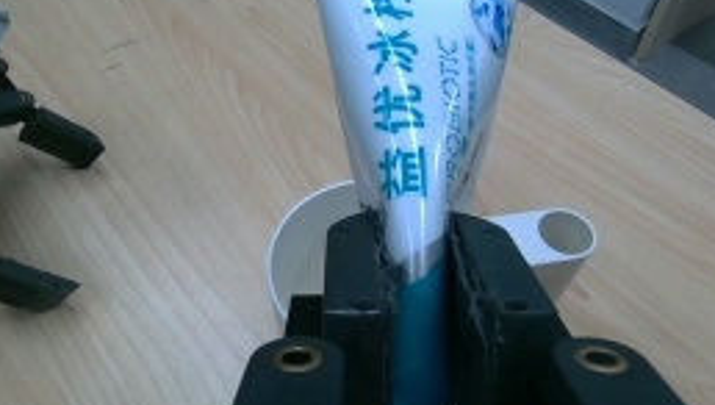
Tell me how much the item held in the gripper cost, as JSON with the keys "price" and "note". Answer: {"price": null, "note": "The price can't be told from the photo."}
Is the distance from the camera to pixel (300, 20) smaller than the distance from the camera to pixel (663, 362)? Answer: no
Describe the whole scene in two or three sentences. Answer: A black gripper holds a white and blue-green tube with Chinese lettering above a table with a light wood grain. Behind it on the table is a white round container with a holder sticking out from its side. Some black mechanical parts show at the left edge, and a grey floor is visible in the top right corner.
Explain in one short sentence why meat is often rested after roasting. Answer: Resting lets the juices settle so that less is lost when the meat is cut.
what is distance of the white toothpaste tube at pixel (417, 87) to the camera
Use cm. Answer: 9.8 cm
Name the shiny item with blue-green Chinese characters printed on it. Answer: A toothpaste tube
